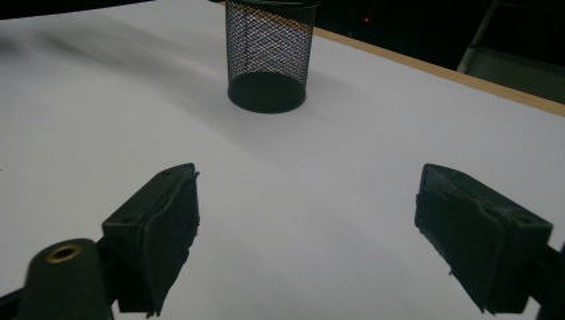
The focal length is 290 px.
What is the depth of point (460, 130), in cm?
28.4
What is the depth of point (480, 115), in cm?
31.0
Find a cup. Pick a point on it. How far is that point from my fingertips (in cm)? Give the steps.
Where the fingertips would meet: pixel (304, 176), depth ≈ 11.2 cm
Cup: pixel (268, 54), depth ≈ 24.9 cm
Forward = object depth − fingertip depth = 24.9 − 11.2 = 13.7 cm
Right of the fingertips ≈ -2.0 cm
Down from the fingertips ≈ -9.8 cm
Total distance = √(forward² + right² + down²) = √(13.7² + (-2.0)² + (-9.8)²) = 17.0 cm
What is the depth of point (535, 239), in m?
0.059
